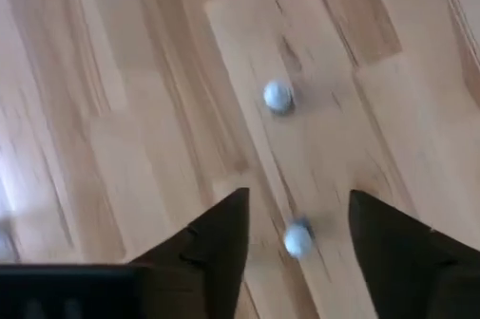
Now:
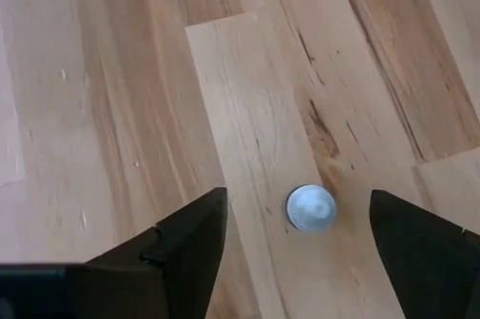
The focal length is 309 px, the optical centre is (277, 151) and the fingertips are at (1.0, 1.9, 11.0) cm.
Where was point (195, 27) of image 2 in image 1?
[209, 2]
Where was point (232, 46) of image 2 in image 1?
[232, 10]
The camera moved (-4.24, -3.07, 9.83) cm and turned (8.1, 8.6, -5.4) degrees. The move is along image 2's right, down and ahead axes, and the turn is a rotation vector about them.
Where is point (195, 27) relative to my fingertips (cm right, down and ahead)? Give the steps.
Match in image 1: (209, 2)
Lens distortion: small
Corrected for the turn = (209, 2) rotated by (-8.1, -8.6, 5.4) degrees = (176, 40)
Shift in x = 176 - 195 = -19 px
Pixels from centre = 176 - 277 = -101 px
Depth = (focal length · move right - pixels from centre · move ahead) / shift = (309 · (-4.24) - (-101) · 9.83) / (-19) = (-1310.16 - (-992.83)) / (-19) = -317.33 / (-19) = 16.7 cm
Right of the camera = (x - centre x) · depth / focal length = (195 - 277) · 16.7 / 309 = -4.4 cm
Down from the camera = (y - centre y) · depth / focal length = (27 - 151) · 16.7 / 309 = -6.7 cm
From the fingertips = (right, down, depth) - fingertips = (-4.4, -6.7, 16.7) - (1.0, 1.9, 11.0) = (-5.4, -8.6, 5.7) cm
Between the fingers? no
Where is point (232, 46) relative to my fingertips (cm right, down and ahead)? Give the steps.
Match in image 1: (232, 10)
Lens distortion: small
Corrected for the turn = (232, 10) rotated by (-8.1, -8.6, 5.4) degrees = (198, 51)
Shift in x = 198 - 232 = -34 px
Pixels from centre = 198 - 277 = -79 px
Depth = (focal length · move right - pixels from centre · move ahead) / shift = (309 · (-4.24) - (-79) · 9.83) / (-34) = (-1310.16 - (-776.57)) / (-34) = -533.59 / (-34) = 15.7 cm
Right of the camera = (x - centre x) · depth / focal length = (232 - 277) · 15.7 / 309 = -2.3 cm
Down from the camera = (y - centre y) · depth / focal length = (46 - 151) · 15.7 / 309 = -5.3 cm
From the fingertips = (right, down, depth) - fingertips = (-2.3, -5.3, 15.7) - (1.0, 1.9, 11.0) = (-3.3, -7.2, 4.7) cm
Between the fingers? no
